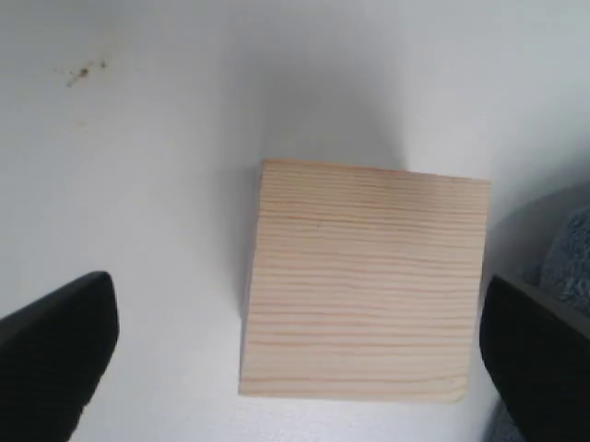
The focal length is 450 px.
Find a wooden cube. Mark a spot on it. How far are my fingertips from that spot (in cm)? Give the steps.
Where the fingertips would meet: pixel (301, 330), depth: about 12.0 cm
Wooden cube: pixel (364, 285), depth: about 15.0 cm
Forward = object depth - fingertip depth = 15.0 - 12.0 = 3.0 cm
Right of the fingertips: about 2.1 cm
Down from the fingertips: about -0.6 cm
Straight-line distance = sqrt(forward^2 + right^2 + down^2) = sqrt(3.0^2 + 2.1^2 + (-0.6)^2) = 3.7 cm
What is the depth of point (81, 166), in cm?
21.7
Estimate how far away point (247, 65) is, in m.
0.224
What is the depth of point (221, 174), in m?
0.225
